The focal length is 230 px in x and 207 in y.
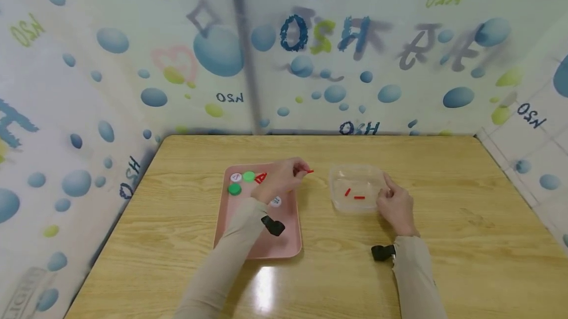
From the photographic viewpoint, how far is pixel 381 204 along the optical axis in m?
0.511

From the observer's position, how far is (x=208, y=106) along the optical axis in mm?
696

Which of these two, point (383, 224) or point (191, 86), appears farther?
point (191, 86)

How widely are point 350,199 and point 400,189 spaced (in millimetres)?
125

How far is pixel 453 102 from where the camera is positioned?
651 millimetres

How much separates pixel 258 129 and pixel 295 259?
449 millimetres

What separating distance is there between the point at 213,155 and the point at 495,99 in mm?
794

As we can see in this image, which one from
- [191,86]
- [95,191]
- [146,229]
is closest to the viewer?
[95,191]

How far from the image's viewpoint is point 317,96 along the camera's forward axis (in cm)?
66.6

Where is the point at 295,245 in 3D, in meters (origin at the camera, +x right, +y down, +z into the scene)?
(0.025, 0.211, 0.519)

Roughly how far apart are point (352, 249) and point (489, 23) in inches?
24.18

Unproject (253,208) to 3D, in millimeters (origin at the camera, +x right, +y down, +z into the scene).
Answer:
(-58, 103, 444)

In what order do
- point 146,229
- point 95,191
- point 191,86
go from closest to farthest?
point 95,191
point 146,229
point 191,86

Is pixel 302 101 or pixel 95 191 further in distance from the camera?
pixel 302 101

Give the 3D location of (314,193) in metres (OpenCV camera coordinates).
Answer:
(0.080, 0.099, 0.613)

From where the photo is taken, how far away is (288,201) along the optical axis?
1.976 feet

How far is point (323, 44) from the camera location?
54.8 centimetres

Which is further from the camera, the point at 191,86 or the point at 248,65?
the point at 191,86

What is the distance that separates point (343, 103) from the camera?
2.221 feet

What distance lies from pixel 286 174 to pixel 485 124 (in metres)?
0.636

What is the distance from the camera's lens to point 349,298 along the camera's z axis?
0.454 m

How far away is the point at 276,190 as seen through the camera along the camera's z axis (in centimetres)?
47.7

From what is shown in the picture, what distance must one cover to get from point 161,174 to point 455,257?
0.751m
